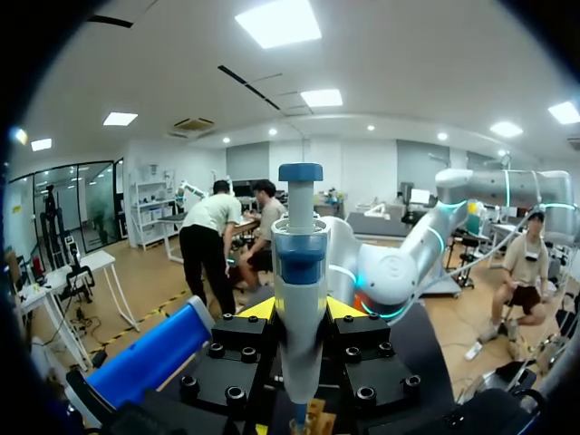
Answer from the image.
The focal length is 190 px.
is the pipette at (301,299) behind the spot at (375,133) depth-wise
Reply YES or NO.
NO

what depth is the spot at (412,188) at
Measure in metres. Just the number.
4.538

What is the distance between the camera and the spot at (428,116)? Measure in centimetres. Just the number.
257.7

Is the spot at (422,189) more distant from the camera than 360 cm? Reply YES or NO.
YES

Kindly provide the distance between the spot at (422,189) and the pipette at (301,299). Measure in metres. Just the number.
5.764

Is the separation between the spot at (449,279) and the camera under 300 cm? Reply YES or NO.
YES

